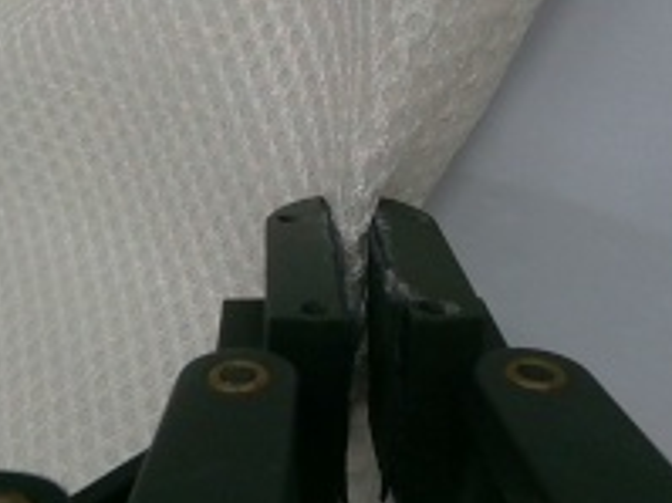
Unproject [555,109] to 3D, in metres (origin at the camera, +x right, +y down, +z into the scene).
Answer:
(0.041, -0.027, 0.139)

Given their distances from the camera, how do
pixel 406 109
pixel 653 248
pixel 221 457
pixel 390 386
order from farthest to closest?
pixel 653 248
pixel 406 109
pixel 390 386
pixel 221 457

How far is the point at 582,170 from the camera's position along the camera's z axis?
13.7 cm

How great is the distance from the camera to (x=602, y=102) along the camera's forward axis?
14.0 centimetres

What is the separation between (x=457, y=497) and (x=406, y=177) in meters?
0.05

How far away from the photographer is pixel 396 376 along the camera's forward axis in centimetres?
8.0

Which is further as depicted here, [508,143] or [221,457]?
[508,143]

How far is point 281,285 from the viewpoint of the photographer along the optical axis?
82 mm

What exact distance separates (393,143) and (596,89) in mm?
54

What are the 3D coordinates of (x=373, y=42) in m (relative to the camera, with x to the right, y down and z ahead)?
(0.006, -0.032, 0.113)

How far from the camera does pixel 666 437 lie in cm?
12.3

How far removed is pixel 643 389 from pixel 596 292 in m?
0.02

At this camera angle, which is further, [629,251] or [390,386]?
[629,251]

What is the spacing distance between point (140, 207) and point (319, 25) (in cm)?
4.5

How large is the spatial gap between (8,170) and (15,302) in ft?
0.09

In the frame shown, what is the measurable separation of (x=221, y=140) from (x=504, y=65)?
5.2 cm

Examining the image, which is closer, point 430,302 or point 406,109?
point 430,302

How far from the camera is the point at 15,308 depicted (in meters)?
0.13

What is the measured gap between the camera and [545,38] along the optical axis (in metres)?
0.14

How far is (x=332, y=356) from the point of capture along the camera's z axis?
0.08 metres

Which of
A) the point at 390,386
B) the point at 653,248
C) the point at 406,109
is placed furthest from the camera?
the point at 653,248

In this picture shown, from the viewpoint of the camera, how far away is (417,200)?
0.12 metres

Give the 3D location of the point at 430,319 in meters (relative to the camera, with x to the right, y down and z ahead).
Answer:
(0.009, 0.007, 0.075)
